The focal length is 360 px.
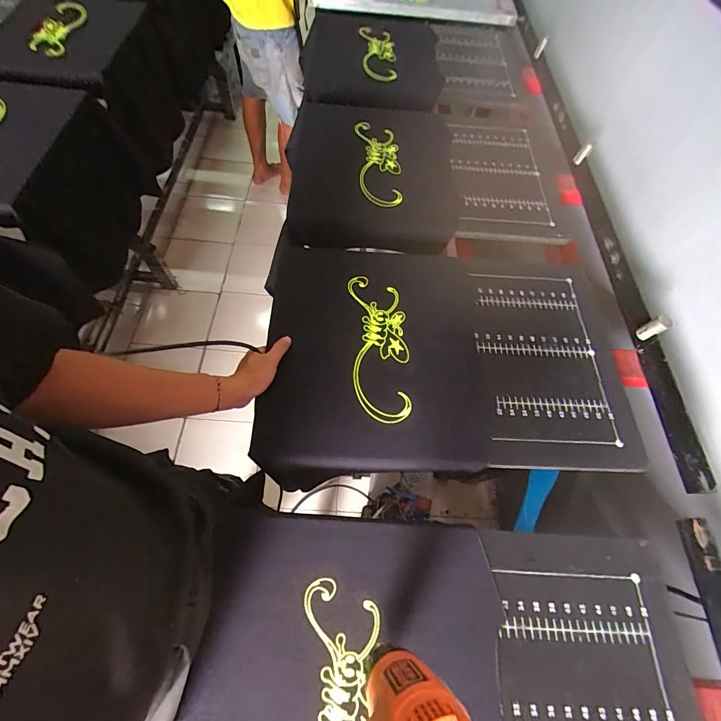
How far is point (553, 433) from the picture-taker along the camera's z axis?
56.3cm

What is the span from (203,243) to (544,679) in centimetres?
216.6

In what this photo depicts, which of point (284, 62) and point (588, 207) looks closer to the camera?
point (588, 207)

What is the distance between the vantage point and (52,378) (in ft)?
1.238

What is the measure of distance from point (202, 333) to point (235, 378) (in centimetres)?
165.0

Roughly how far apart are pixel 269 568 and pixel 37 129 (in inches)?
55.33

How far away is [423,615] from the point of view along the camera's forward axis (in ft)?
1.451

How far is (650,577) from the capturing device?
476mm

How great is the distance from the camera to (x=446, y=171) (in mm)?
838

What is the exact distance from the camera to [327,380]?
0.588 meters

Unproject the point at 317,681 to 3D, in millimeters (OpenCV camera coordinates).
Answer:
(-48, 363, 408)

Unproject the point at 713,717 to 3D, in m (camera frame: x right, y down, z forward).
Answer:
(0.432, 0.437, 0.441)

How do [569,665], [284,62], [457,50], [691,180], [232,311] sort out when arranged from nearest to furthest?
[569,665], [691,180], [457,50], [284,62], [232,311]

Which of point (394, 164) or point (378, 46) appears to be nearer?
point (394, 164)

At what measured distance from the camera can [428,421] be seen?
552mm

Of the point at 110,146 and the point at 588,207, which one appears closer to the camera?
the point at 588,207

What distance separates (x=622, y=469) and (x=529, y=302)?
12.40 inches

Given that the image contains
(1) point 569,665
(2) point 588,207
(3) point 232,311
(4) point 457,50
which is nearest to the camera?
(1) point 569,665

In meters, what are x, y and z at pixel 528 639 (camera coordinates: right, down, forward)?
(0.206, 0.343, 0.442)

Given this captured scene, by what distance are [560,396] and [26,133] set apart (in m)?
1.580

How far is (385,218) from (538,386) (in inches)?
18.49

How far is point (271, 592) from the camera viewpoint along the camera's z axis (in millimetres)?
439

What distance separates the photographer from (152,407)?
1.517ft
